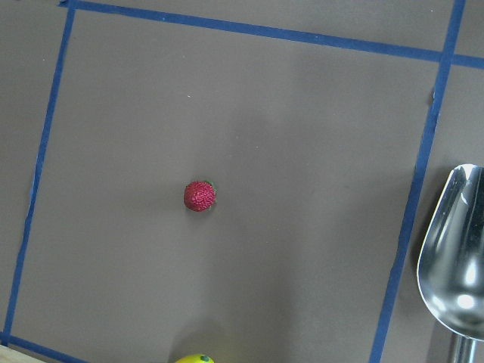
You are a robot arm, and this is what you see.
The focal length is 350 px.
Prompt: How far should the jaws open to grab the small dark-red strawberry in mm? Tell me briefly.
Response: The small dark-red strawberry: about 32 mm.

Prompt: How far away does the small dark-red strawberry sit from the point where this was shot in mm? Tell me briefly.
Response: 340 mm.

